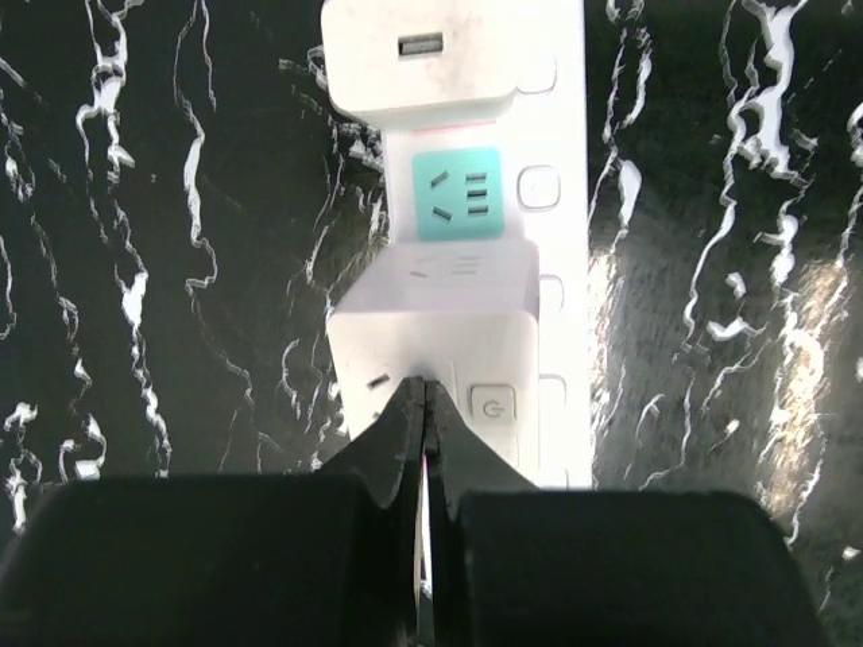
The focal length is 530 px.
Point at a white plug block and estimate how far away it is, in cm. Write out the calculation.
Location: (411, 64)
Endpoints: (325, 64), (519, 64)
Size in pixels = 519 - 325 = 194 px
True size ≈ 5.4 cm
Distance = focal length × true size / size in pixels = 530 × 5.4 / 194 = 14.8 cm
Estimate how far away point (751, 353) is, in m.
0.237
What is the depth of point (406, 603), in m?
0.061
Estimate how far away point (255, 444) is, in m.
0.276
